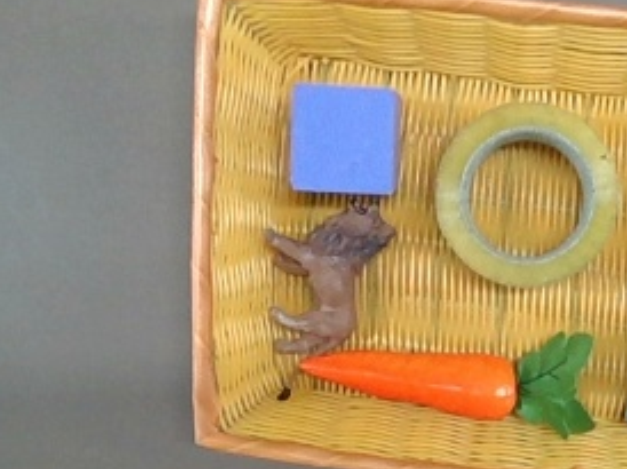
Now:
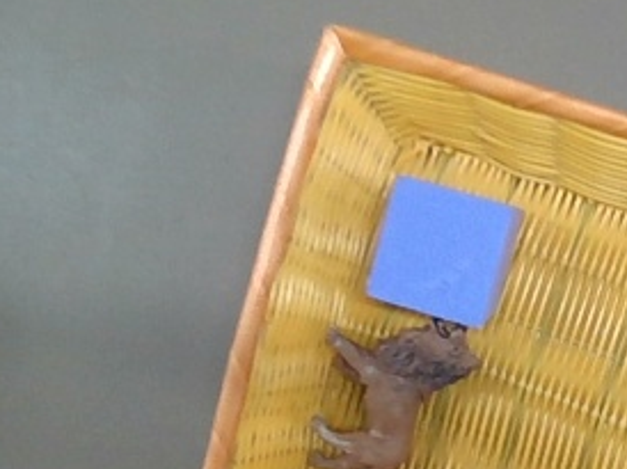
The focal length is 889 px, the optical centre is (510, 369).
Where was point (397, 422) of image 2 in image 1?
[340, 294]
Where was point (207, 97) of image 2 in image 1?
[101, 62]
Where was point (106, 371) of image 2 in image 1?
[75, 322]
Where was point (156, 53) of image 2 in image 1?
[44, 33]
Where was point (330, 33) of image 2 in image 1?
out of view
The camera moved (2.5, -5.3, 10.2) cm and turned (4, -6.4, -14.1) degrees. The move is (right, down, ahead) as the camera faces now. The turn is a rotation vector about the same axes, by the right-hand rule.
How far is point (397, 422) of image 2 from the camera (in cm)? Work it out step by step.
Match in image 1: (340, 294)
Lens distortion: small
Without the rotation = (340, 294) rotated by (-4, 6.4, 14.1) degrees = (456, 330)
Disparity in y = 330 - 422 = -92 px
Pixels from centre = 330 - 369 = -39 px
Depth = (focal length * move down - pixels from centre * move ahead) / disparity = (889 * (-5.3) - (-39) * 10.2) / (-92) = (-4711.7 - (-397.8)) / (-92) = -4313.9 / (-92) = 46.9 cm
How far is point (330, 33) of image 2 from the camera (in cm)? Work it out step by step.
Match in image 1: out of view, so can't triangulate
Depth: about 42.4 cm
